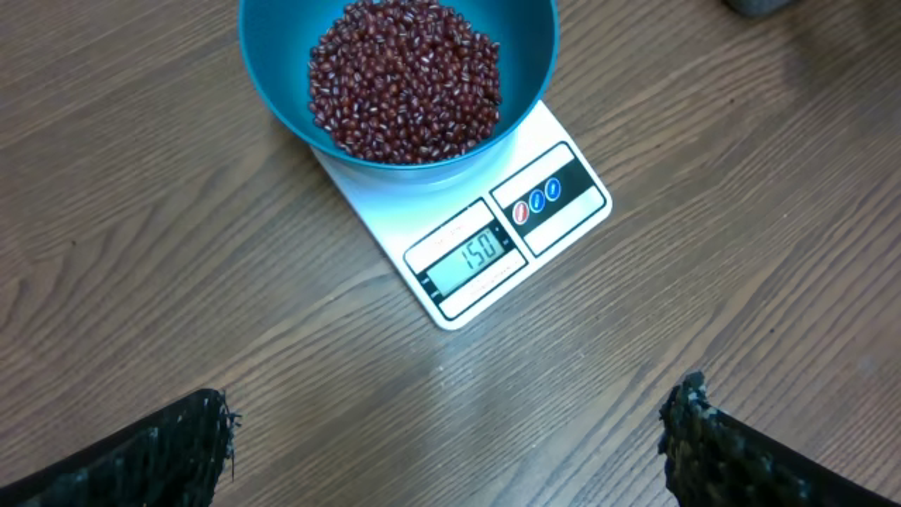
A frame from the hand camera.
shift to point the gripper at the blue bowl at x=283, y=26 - 0.10m left / 0.08m up.
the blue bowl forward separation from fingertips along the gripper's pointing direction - 0.22m.
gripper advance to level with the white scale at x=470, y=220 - 0.21m.
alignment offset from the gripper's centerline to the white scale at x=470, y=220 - 0.01m right / 0.04m down.
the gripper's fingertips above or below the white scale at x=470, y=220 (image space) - Below.
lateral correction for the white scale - Right.
